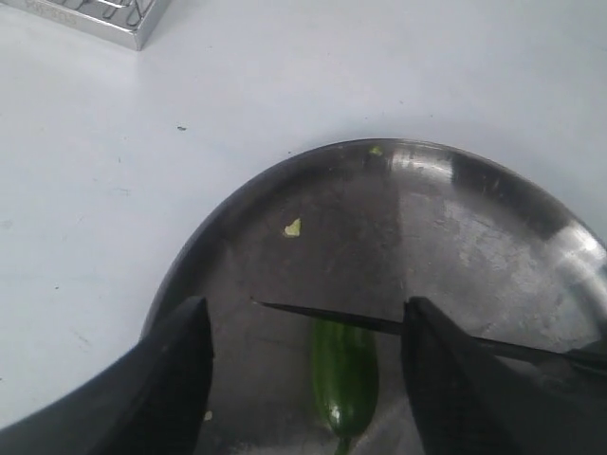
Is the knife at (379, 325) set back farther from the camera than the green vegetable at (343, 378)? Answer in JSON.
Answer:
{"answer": true}
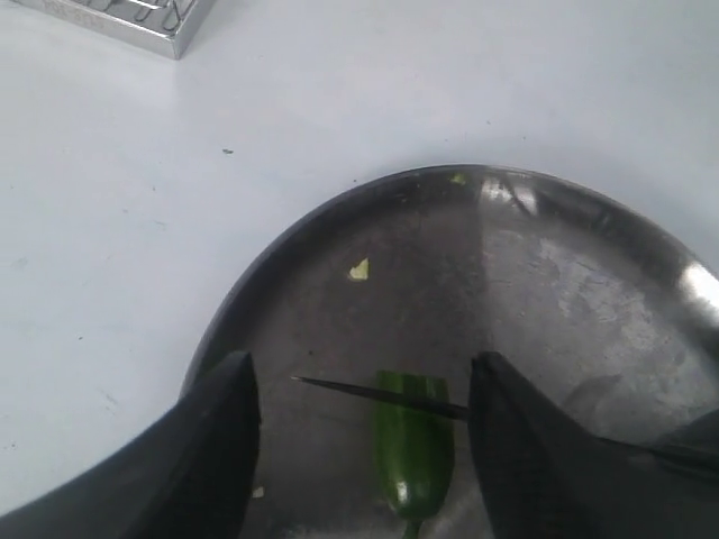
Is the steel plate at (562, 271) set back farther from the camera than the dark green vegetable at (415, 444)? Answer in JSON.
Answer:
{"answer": true}
